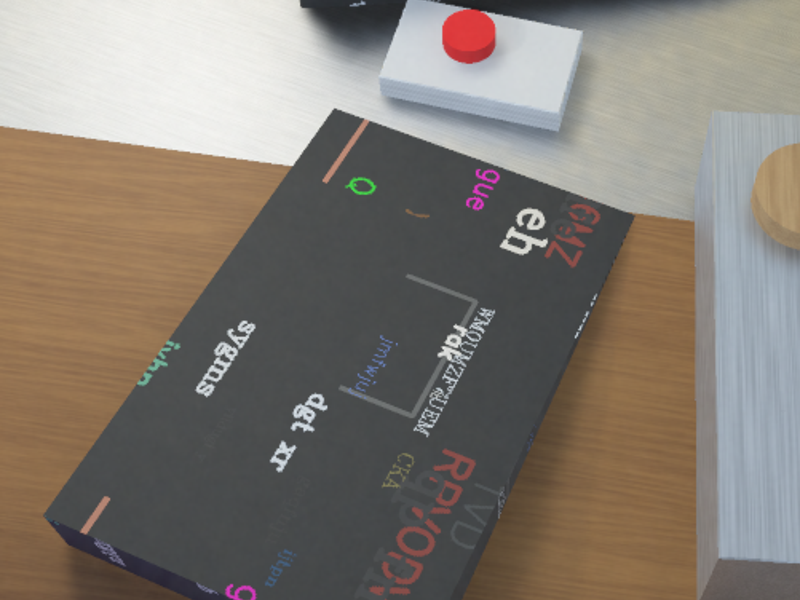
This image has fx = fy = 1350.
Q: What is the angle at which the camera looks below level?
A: 61°
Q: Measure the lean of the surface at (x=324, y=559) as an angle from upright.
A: 82°
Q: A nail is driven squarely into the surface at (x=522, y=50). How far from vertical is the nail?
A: 0°
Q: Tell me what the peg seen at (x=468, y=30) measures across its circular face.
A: 0.02 m
